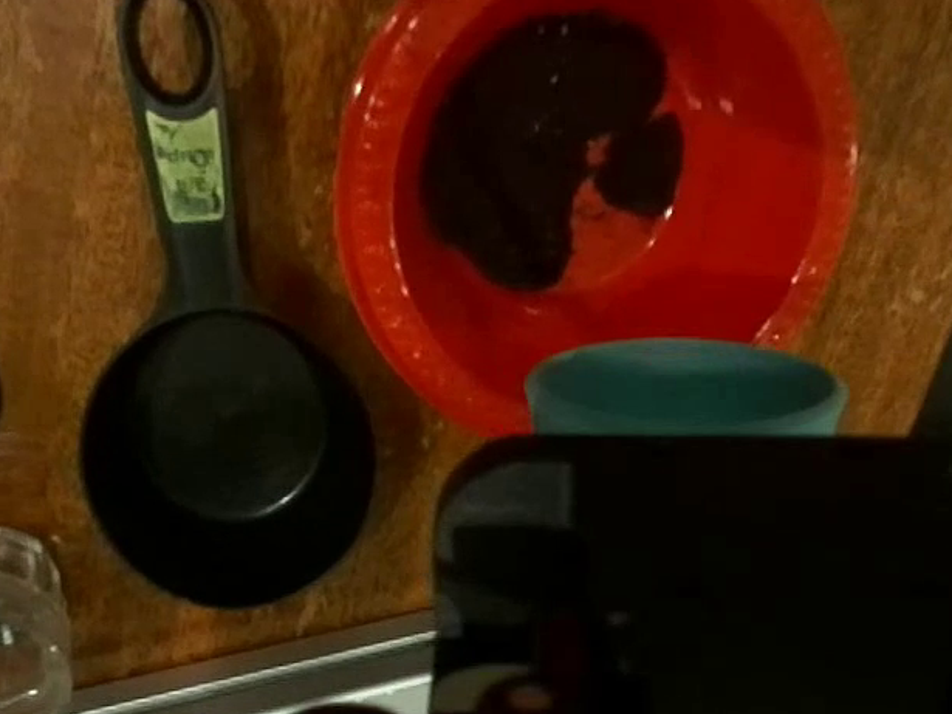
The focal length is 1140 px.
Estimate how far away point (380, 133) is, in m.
0.284
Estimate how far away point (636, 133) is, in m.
0.343
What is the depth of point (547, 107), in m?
0.331
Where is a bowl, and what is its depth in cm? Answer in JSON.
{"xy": [708, 268], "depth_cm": 35.4}
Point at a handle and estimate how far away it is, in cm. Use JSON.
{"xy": [177, 118], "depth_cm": 27.6}
